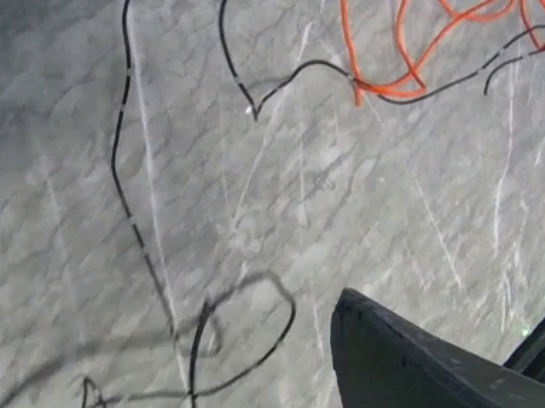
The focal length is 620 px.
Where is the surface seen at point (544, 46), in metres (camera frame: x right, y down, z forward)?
(0.152, -0.090, 0.380)

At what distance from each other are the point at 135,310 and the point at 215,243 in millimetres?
44

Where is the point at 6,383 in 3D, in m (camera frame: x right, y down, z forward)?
(-0.098, 0.066, 0.213)

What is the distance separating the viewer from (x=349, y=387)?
0.134m

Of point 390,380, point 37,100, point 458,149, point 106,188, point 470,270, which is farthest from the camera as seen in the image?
point 470,270

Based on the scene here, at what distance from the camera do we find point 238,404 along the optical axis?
0.285m

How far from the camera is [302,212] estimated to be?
11.35 inches

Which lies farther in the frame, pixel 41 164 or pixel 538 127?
pixel 538 127

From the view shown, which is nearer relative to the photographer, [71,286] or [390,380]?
[390,380]

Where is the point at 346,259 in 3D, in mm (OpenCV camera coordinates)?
(35, 28, 312)

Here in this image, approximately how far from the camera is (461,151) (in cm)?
35.2

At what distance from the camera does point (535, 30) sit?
37.3cm

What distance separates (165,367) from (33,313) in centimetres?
6.6

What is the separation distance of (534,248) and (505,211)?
0.045m

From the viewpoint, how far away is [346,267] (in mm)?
313

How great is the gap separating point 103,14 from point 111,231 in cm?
7.9

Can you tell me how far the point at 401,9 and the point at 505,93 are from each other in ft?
0.320

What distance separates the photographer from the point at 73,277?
22.2 cm

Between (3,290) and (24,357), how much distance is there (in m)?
0.028

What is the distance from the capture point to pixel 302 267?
29.5 cm

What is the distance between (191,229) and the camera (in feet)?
0.826

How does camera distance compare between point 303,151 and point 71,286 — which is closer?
point 71,286

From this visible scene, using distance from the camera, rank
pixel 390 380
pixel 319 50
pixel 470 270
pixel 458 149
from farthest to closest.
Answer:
pixel 470 270, pixel 458 149, pixel 319 50, pixel 390 380
